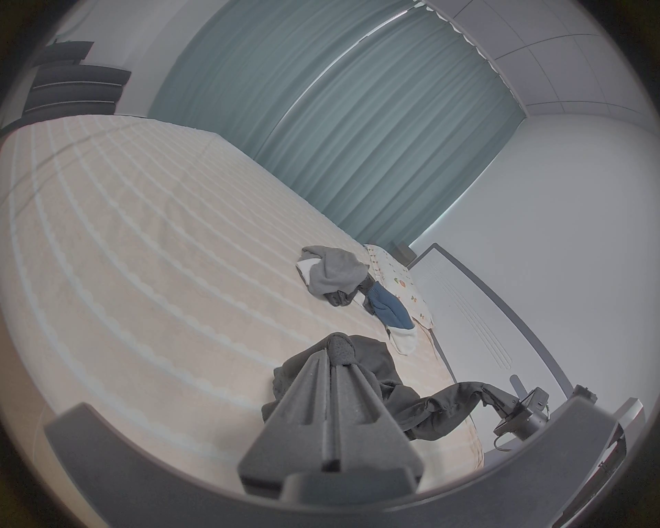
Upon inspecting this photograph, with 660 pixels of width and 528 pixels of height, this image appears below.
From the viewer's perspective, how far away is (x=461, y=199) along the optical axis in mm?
1425

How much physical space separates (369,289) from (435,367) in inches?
20.15

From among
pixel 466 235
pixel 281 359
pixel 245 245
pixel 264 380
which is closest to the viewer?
pixel 264 380

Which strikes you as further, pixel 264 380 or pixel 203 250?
pixel 203 250

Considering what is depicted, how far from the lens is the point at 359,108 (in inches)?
45.79

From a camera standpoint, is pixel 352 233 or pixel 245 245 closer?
pixel 245 245

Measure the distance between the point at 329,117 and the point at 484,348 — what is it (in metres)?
1.858

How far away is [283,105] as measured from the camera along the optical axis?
115.7 centimetres

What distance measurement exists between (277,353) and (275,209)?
61.3cm

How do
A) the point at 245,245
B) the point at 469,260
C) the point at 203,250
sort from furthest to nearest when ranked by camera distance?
the point at 469,260 → the point at 245,245 → the point at 203,250

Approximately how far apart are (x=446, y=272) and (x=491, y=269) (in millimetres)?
316

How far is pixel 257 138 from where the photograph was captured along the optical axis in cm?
128.5

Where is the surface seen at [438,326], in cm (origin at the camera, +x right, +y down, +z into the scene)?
(65.1, 37.3, 92.0)

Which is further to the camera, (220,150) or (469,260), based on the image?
(469,260)

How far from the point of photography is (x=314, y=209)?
49.18 inches

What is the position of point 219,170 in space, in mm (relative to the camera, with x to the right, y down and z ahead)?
(-464, -395, 630)

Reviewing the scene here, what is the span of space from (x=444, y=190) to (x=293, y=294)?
5.780 feet

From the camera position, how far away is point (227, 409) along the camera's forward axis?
0.542 ft

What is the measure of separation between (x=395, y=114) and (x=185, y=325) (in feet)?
5.967

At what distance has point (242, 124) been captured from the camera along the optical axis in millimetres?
1220

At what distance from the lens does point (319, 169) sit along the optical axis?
1.417 meters

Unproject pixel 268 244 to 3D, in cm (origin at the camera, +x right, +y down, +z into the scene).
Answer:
(-17.7, -5.5, 50.7)

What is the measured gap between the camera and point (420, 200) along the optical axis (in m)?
1.515
